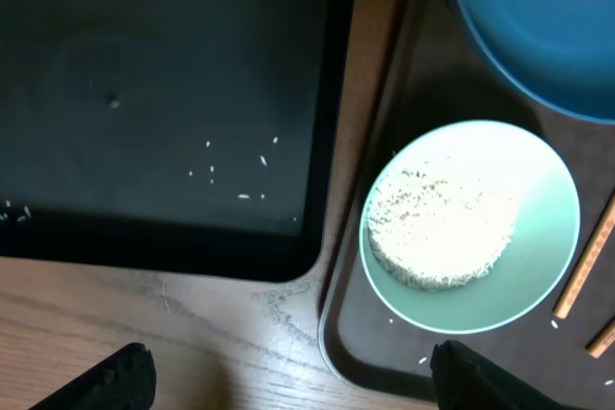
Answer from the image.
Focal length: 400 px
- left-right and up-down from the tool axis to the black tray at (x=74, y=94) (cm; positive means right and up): -13, 4
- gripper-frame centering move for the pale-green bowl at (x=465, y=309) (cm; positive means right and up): 11, -8
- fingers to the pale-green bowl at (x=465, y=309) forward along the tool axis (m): 0.13
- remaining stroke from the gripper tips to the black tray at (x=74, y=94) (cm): 18
